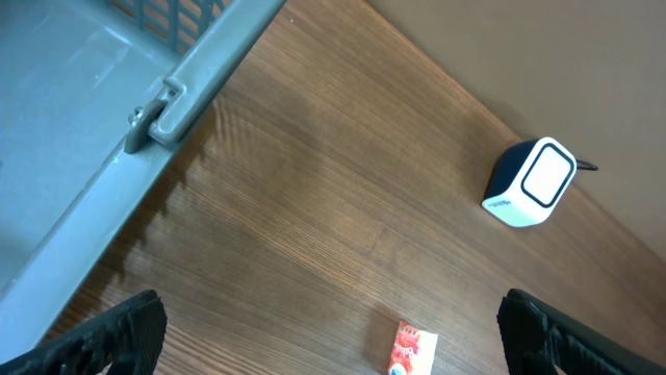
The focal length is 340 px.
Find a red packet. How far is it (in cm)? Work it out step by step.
Location: (412, 354)
Edge pixels: (394, 347), (433, 355)
Apparent size = √((433 − 394)² + (355 − 347)²) = 40 px
Actual size ≈ 5.1 cm
Depth = focal length × actual size / apparent size = 340 × 5.1 / 40 = 43.3 cm
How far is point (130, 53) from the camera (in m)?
0.36
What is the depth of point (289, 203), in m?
0.42
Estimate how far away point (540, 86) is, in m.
0.50
